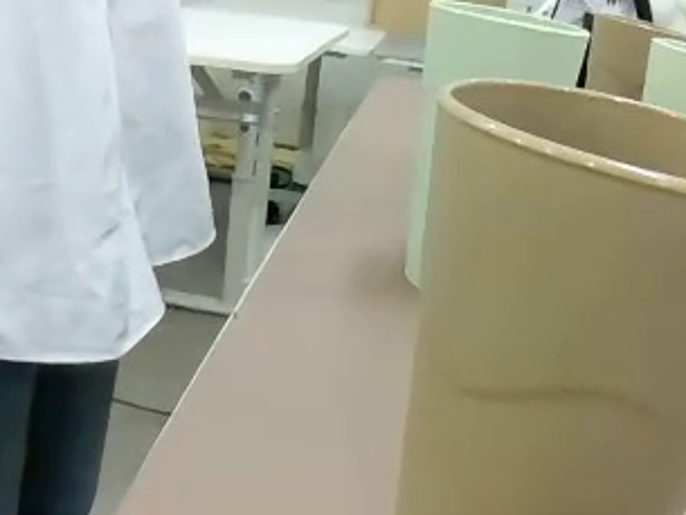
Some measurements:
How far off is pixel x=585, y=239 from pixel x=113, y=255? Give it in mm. Roughly 460 millimeters.
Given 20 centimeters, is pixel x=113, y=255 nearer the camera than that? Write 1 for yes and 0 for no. 0
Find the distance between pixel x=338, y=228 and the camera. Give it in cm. Its depth is about 53.8 centimeters.
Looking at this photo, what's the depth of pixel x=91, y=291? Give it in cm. That's 53.2 centimeters.
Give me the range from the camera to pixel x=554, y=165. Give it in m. It's roughly 0.131 meters from the lens.
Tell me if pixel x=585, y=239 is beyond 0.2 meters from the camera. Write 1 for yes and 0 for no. 0
